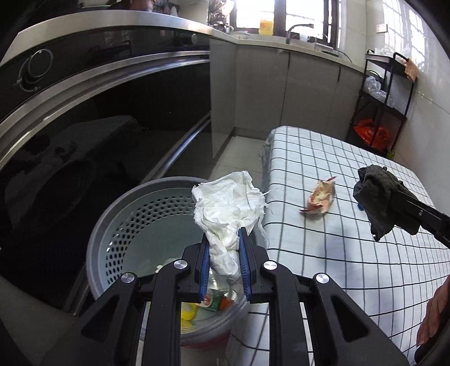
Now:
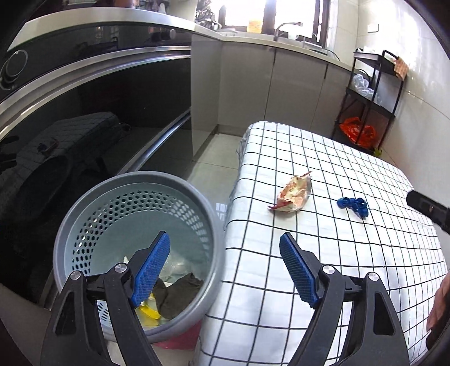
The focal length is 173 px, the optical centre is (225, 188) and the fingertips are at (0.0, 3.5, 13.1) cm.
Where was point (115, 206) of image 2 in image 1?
[147, 211]
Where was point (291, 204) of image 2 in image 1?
[321, 208]
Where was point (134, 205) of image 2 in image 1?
[167, 209]
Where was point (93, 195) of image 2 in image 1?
[126, 200]
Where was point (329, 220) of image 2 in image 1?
[351, 221]
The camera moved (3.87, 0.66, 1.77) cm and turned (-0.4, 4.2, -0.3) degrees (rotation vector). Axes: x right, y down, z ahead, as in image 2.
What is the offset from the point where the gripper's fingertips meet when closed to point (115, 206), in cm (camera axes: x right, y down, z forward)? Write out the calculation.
Same point in image 1: (147, 211)
Lens distortion: too large to triangulate
Depth by eye ≈ 28.3 cm
Right of the camera ≈ -21.2 cm
Down from the camera ≈ 3.4 cm
From the fingertips = (right, down, depth) - fingertips = (-21.2, 3.4, 28.3) - (0.0, 3.5, 13.1) = (-21.2, -0.1, 15.2) cm
Would closing now pinch that exact spot? no
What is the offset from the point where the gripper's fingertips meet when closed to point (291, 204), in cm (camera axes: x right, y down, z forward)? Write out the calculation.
Same point in image 1: (321, 208)
Lens distortion: too large to triangulate
Depth by eye ≈ 23.9 cm
Right of the camera ≈ 9.7 cm
Down from the camera ≈ 2.3 cm
From the fingertips = (right, down, depth) - fingertips = (9.7, 2.3, 23.9) - (0.0, 3.5, 13.1) = (9.7, -1.2, 10.8) cm
Would closing now pinch that exact spot? no
